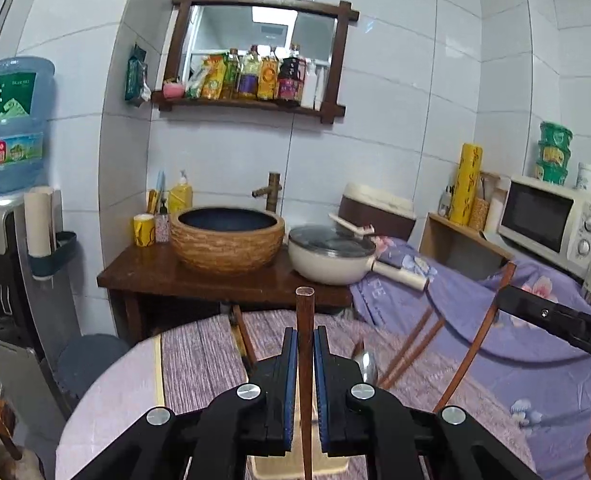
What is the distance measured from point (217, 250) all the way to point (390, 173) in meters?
0.843

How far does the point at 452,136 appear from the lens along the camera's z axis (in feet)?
3.977

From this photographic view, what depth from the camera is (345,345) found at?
608 millimetres

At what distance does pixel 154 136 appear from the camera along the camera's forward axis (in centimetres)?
107.1

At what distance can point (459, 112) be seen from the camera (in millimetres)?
1178

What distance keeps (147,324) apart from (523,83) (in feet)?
5.803

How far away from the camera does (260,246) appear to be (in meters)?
0.856

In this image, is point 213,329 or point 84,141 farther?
point 84,141

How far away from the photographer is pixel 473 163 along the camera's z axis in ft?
3.489

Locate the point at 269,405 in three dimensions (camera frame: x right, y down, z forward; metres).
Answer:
(-0.008, 0.046, 0.073)

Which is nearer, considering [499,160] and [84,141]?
[84,141]

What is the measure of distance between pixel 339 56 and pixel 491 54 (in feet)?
2.670

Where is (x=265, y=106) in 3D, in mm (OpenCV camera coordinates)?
(-113, -500, 1013)

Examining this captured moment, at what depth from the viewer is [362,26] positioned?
3.327 ft

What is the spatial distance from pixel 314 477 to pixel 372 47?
1.420 meters

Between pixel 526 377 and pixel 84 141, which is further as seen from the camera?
pixel 84 141

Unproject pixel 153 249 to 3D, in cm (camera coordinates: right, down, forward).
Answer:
(-52.6, 2.7, 100.3)

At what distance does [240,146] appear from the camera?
1.136m

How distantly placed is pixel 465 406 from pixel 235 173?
3.617 feet

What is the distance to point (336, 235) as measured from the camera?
3.188 feet

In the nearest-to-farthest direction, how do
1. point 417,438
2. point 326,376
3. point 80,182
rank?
point 417,438 < point 326,376 < point 80,182

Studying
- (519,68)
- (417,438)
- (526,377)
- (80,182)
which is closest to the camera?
(417,438)

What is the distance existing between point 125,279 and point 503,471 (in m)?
0.917
